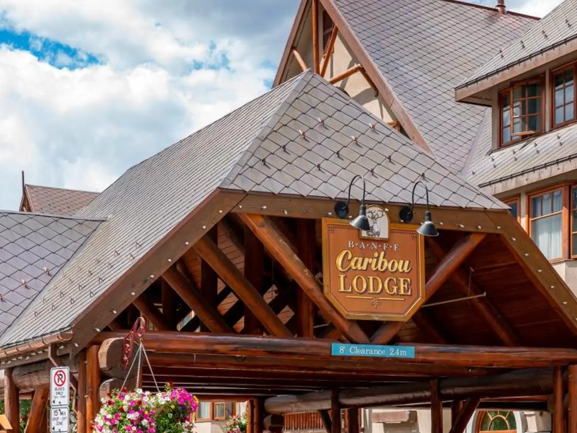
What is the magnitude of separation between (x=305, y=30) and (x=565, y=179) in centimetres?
1294

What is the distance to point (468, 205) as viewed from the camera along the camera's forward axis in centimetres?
1767

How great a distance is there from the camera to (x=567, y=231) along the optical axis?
84.8 feet

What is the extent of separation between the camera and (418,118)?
3142 cm

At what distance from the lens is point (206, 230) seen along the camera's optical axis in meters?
16.0

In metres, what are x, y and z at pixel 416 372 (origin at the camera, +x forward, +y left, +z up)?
(20.10, -1.97, -2.40)

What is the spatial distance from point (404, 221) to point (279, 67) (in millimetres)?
20954

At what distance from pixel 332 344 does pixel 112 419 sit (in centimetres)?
341

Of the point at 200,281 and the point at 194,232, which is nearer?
the point at 194,232

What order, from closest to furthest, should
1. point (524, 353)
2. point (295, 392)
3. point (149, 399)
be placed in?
1. point (149, 399)
2. point (524, 353)
3. point (295, 392)

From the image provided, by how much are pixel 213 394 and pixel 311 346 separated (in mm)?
10270

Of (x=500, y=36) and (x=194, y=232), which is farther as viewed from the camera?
(x=500, y=36)

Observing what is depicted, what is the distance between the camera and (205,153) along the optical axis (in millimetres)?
20098

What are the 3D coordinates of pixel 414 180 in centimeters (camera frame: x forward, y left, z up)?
(1801, -174, 49)

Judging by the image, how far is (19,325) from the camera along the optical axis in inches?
736

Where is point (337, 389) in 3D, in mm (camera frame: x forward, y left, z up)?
(25271, -949, -3338)

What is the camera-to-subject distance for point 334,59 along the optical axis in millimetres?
35344

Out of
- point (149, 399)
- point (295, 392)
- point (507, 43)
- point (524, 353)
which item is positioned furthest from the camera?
point (507, 43)

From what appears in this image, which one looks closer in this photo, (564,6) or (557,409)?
(557,409)

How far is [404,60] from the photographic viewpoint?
110ft

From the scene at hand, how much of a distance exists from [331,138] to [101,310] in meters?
4.38

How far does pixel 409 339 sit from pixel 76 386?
7.40 meters

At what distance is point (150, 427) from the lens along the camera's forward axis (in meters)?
15.1
